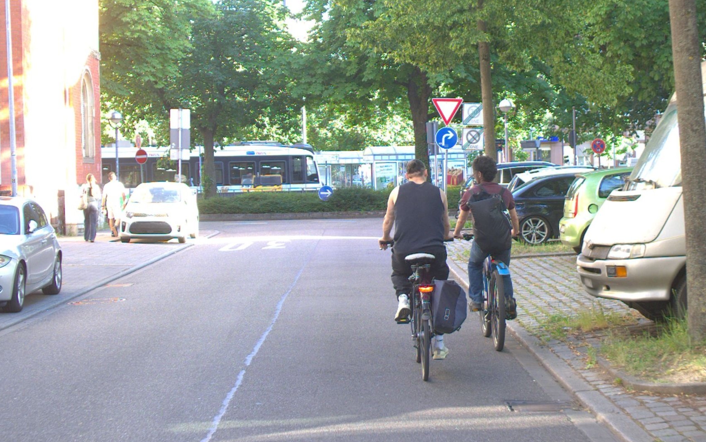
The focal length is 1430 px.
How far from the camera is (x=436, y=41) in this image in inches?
1104

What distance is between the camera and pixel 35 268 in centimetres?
1809

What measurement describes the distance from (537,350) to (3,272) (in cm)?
725

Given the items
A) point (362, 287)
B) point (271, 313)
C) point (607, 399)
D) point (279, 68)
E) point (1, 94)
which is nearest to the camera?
point (607, 399)

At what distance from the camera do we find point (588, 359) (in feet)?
39.3

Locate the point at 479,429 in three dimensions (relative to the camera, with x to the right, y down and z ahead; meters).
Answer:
(0.81, 1.33, 9.17)

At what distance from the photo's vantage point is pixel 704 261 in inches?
422

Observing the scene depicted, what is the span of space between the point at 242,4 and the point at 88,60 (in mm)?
16750

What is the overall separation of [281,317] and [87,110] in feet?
82.0

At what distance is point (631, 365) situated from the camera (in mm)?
10919

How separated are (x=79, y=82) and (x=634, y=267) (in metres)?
29.5

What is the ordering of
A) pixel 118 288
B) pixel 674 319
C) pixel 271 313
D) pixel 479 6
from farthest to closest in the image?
pixel 479 6, pixel 118 288, pixel 271 313, pixel 674 319

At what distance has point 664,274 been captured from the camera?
39.9ft

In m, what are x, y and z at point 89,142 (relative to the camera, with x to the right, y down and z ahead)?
(-7.39, -2.17, 40.09)

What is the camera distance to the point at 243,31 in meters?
54.9

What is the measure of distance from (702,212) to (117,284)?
1351cm

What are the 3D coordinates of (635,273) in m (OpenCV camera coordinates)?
(2.44, 0.45, 12.34)

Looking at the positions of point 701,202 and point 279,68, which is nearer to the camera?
point 701,202

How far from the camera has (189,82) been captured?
194 ft

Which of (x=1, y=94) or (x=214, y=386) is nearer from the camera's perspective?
(x=214, y=386)

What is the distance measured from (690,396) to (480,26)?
14.7 metres

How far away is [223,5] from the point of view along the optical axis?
4796cm

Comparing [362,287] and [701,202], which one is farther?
[362,287]
